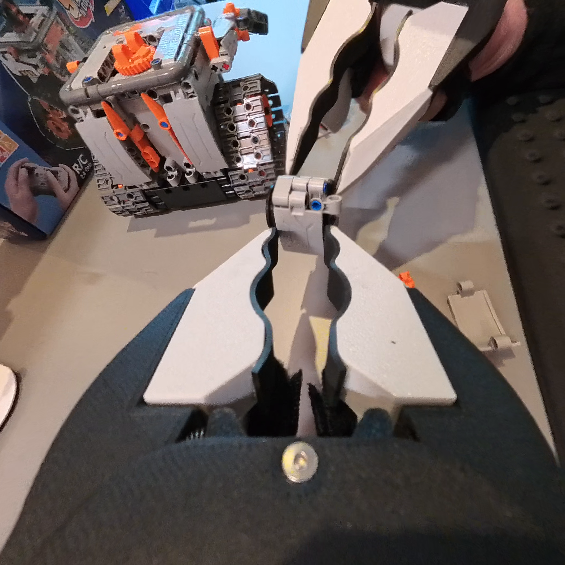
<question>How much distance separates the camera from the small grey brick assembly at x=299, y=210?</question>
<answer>13.8 cm, roughly.</answer>
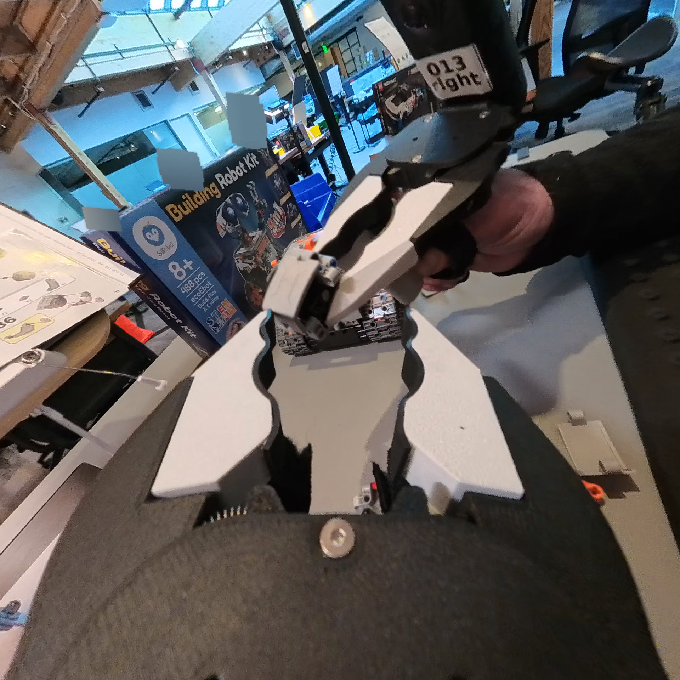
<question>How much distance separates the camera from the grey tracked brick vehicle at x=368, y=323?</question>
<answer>30.6 cm, roughly.</answer>
